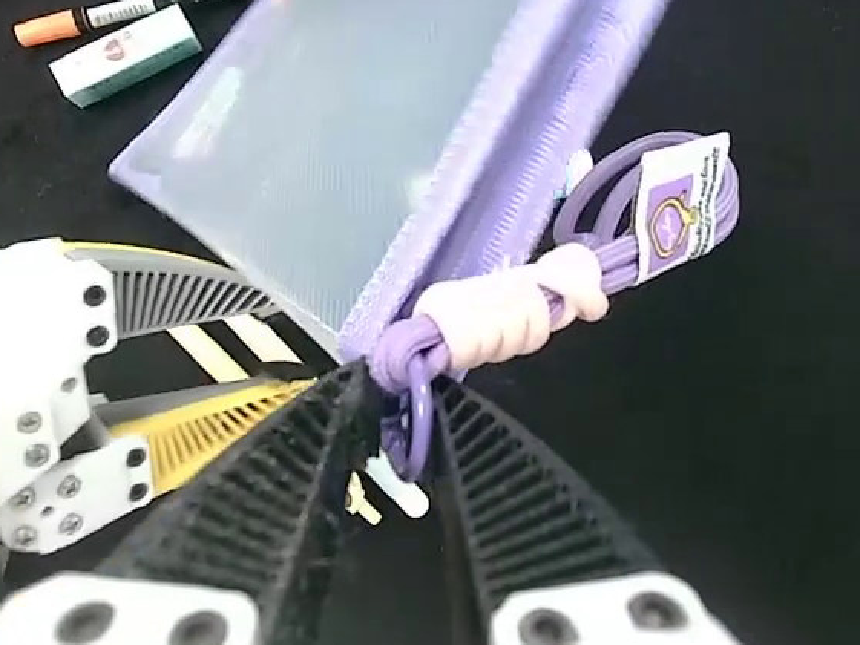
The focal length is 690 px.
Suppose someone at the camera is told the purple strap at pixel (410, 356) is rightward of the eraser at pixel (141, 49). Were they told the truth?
yes
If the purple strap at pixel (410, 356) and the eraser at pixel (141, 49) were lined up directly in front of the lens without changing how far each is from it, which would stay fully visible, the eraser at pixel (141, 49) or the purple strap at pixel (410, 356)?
the purple strap
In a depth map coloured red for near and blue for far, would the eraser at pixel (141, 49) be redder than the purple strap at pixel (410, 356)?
no
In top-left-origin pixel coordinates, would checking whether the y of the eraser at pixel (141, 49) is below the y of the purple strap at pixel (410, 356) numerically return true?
yes
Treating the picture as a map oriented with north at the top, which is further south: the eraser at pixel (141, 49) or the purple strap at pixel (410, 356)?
the purple strap
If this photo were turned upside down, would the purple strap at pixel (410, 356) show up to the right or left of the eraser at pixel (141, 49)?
left
